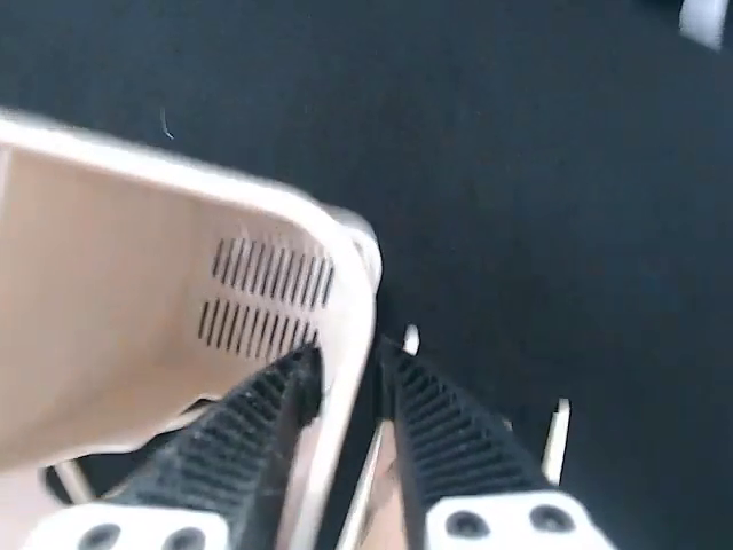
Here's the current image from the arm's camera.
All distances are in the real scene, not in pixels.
So how far is pixel (630, 292) from pixel (644, 457)? Tell me briefly. 0.077 metres
How far into the scene is pixel (473, 382), counting from the camera? Tell me briefly. About 0.242 metres from the camera.
Need depth of pixel (644, 457) from the camera. Answer in a sentence. I'd estimate 0.244 metres.
How far off is pixel (412, 207) from whoever took this picture? Answer in a sentence. It's about 0.248 metres away.
Check whether the distance from the camera to pixel (630, 292) is below 0.4 metres. yes
Camera-to-pixel (590, 340) range? Tell me briefly. 0.247 metres.
If I'm looking through this camera, how far away is pixel (496, 195)? Tell me briefly. Roughly 0.251 metres from the viewpoint.
Pixel (613, 402) is how far from the camera? Tell me briefly. 0.245 metres from the camera.
